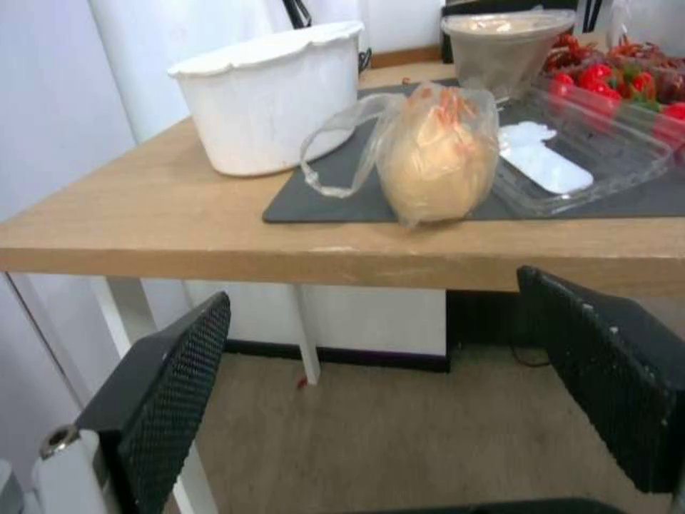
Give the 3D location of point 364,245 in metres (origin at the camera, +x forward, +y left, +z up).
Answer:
(0.247, -0.017, 0.008)

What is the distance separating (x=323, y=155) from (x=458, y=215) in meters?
0.19

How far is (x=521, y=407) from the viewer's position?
37.17 inches

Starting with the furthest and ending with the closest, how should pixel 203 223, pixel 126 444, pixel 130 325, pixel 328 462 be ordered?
pixel 328 462 > pixel 130 325 > pixel 203 223 > pixel 126 444

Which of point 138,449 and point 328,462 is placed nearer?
point 138,449

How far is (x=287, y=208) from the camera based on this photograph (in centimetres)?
30.9

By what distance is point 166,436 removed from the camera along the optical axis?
8.0 centimetres

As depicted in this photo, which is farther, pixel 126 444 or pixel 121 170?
pixel 121 170

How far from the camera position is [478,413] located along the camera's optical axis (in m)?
0.95

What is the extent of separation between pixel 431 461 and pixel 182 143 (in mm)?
784

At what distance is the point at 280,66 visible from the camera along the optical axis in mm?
320

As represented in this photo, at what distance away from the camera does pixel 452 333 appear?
1.11 metres

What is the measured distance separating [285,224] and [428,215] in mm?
120

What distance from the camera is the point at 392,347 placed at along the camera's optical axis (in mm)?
1092

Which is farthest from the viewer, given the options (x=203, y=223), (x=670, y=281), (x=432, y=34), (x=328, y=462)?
(x=328, y=462)

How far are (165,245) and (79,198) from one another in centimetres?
23.2

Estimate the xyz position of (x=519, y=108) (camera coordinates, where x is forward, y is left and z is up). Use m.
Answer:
(0.365, -0.189, 0.122)

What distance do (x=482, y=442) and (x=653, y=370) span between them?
936mm

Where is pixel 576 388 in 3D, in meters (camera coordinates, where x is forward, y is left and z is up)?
(0.091, -0.062, -0.025)

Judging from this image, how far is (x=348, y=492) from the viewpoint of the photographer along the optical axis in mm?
853

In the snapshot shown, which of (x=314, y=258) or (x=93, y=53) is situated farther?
(x=93, y=53)

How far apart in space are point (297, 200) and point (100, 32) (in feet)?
3.39

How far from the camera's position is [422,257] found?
0.752ft
